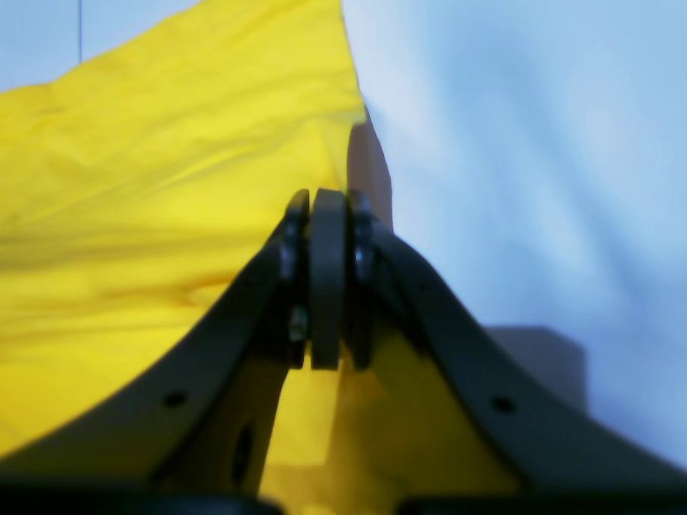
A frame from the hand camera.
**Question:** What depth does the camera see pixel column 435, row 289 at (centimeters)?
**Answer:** Roughly 8.2 cm

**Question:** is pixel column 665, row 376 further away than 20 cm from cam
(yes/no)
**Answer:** No

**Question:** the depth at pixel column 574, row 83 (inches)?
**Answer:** Roughly 6.3 in

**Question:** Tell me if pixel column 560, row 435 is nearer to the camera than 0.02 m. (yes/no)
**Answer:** No

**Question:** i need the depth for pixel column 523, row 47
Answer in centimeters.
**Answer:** Roughly 16.5 cm

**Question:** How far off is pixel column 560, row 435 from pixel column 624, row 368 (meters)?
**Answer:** Roughly 0.125 m

